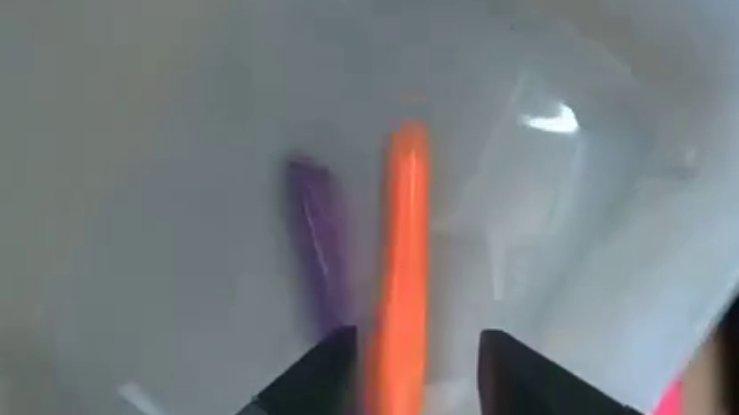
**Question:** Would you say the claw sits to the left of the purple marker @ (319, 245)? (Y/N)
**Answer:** N

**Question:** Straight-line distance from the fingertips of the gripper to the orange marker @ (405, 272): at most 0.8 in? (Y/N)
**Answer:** N

